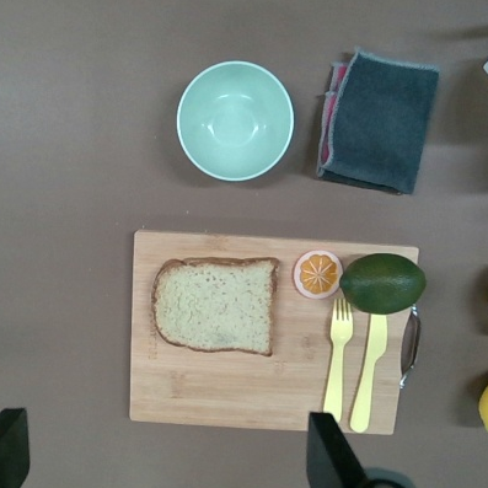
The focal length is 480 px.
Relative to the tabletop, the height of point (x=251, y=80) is 4 centimetres.
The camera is 56 centimetres above the tabletop.
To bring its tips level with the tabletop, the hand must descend 41 centimetres.
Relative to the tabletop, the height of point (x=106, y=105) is 0 centimetres.
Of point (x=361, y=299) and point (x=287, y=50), point (x=361, y=299) is higher.
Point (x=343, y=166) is 4 centimetres above the tabletop.
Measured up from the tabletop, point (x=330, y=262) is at 2 centimetres.
